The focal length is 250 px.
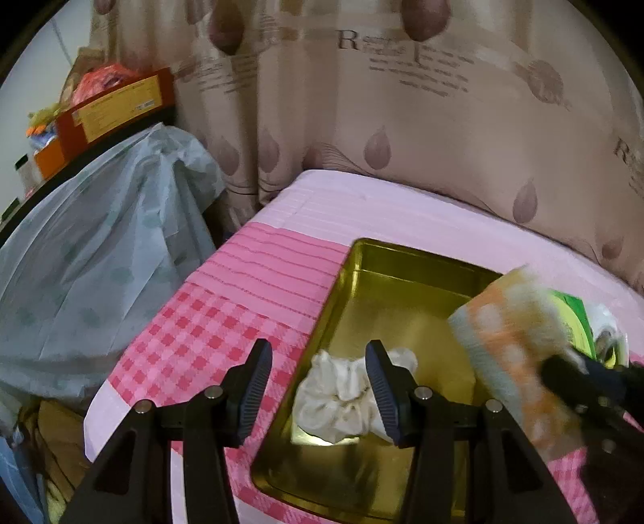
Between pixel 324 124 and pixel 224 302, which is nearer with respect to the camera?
pixel 224 302

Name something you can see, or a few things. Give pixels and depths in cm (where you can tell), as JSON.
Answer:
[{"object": "gold metal tray", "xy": [362, 258], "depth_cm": 26.0}, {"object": "crumpled cream cloth", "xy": [342, 399], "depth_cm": 15.3}, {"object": "patterned curtain", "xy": [403, 121], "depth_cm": 33.2}, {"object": "grey-blue plastic cover", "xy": [101, 250]}, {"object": "blurred towel", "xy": [503, 335]}]

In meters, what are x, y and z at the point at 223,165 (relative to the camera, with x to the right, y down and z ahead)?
(-0.201, -0.237, 0.461)

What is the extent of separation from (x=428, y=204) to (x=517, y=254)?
17.4 centimetres

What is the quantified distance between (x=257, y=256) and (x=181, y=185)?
48.5 cm

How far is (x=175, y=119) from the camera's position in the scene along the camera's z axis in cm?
53.9

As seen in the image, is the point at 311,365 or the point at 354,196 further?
the point at 354,196

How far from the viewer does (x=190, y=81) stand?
1.383ft

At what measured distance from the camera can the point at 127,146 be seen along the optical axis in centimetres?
42.1

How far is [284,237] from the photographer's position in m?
0.332

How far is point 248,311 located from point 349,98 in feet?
1.270

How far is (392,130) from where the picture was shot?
356 mm

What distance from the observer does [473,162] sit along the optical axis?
0.314 meters

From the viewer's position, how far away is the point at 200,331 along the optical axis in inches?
9.15

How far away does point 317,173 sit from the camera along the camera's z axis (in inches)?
18.37

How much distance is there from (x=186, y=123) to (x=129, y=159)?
204 mm

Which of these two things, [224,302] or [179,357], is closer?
[179,357]

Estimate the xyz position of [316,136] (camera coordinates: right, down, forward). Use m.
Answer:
(-0.002, -0.282, 0.445)
